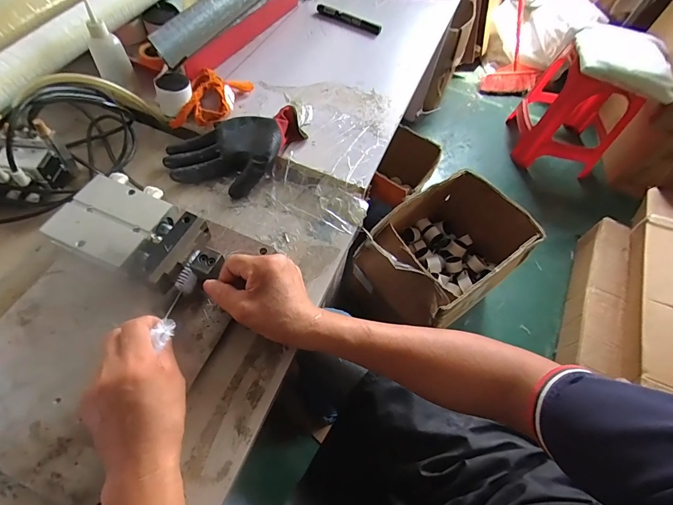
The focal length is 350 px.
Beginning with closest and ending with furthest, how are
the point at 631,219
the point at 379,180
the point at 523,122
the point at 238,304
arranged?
the point at 238,304
the point at 379,180
the point at 631,219
the point at 523,122

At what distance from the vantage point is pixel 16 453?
1.069 feet

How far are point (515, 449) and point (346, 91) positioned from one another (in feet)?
2.002

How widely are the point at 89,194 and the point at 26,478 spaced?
0.993 feet

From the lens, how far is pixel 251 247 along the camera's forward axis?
458 millimetres

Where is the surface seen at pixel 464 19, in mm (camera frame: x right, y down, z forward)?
(572, -1044, 1568)

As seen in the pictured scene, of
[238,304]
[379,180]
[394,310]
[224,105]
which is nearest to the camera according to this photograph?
[238,304]

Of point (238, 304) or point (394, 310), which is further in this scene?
point (394, 310)

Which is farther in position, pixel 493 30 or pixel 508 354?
pixel 493 30

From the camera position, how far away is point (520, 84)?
6.674 feet

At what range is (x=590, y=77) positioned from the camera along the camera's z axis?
1368 mm

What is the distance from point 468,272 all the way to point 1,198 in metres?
1.116

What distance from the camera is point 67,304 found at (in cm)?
39.8

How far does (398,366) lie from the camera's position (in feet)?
1.237

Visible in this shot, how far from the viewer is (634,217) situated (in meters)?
1.476

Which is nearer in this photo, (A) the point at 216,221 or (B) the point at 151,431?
(B) the point at 151,431

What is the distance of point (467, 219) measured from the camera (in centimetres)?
122.3

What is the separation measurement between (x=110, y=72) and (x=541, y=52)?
7.234 ft

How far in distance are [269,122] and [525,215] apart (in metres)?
0.809

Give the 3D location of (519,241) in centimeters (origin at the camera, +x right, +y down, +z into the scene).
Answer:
(56.4, -3.5, 108.3)

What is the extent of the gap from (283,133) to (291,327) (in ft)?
1.012

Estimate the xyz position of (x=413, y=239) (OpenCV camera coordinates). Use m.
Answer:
(0.269, -0.045, 1.230)

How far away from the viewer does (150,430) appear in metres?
0.295
